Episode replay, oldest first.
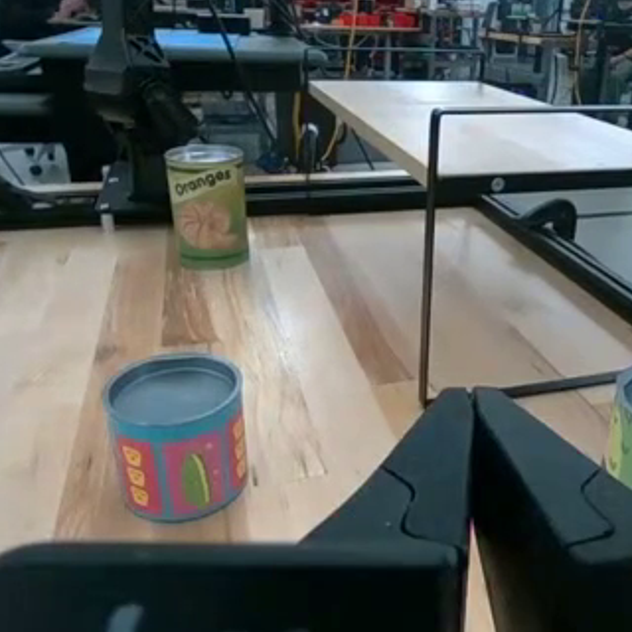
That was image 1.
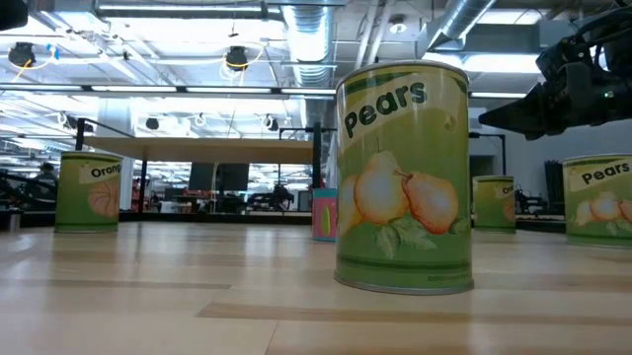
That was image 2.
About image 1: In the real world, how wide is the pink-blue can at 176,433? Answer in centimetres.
5.9

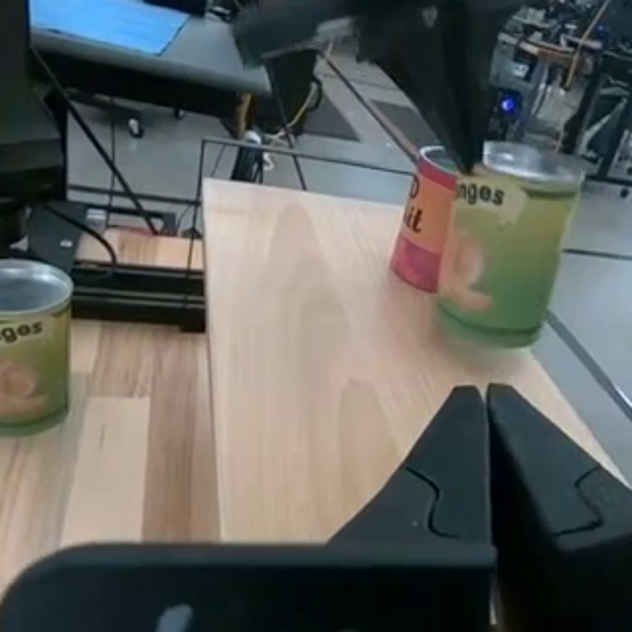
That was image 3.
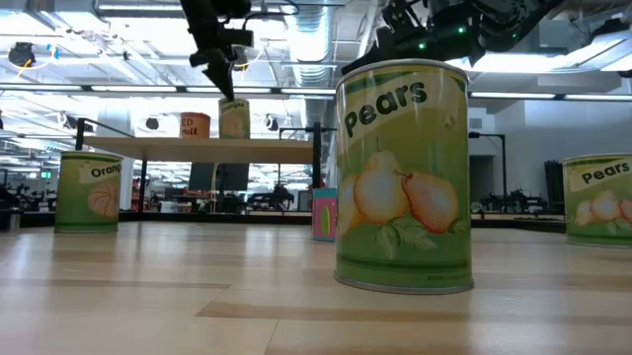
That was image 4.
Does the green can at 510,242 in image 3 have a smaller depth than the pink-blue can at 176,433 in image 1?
no

